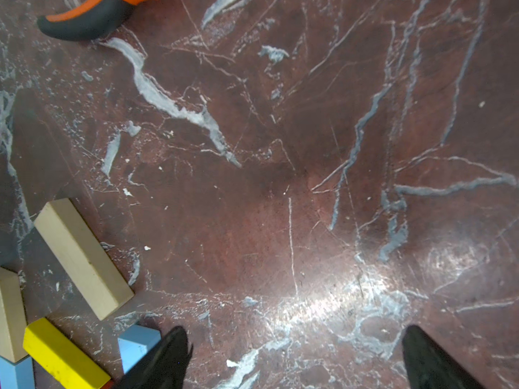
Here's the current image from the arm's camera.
1. I'm about to grab the plain wooden bar at pixel x=64, y=230. How wide is it (centimeters)?
3.2
2. how long is the thing, the plain wooden bar at pixel x=64, y=230
Give it in centimeters.
9.1
3. Tell me the distance between the plain wooden bar at pixel x=64, y=230 and the yellow bar at pixel x=66, y=363. Give it in centimeters.
12.7
